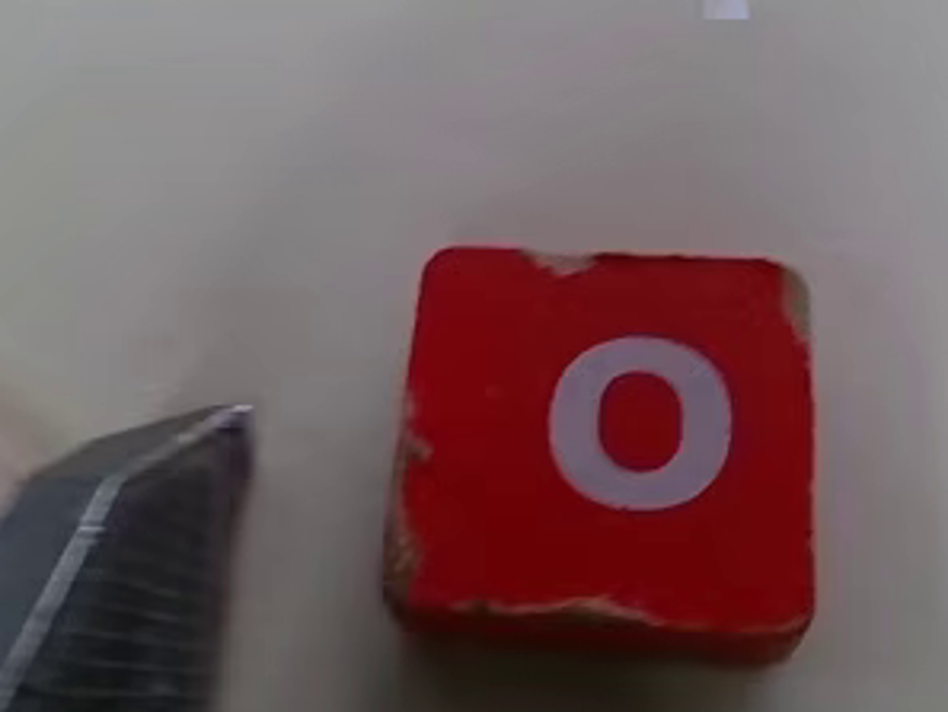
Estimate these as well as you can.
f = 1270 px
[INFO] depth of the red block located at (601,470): 8.9 centimeters
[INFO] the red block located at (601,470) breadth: 2.9 centimeters
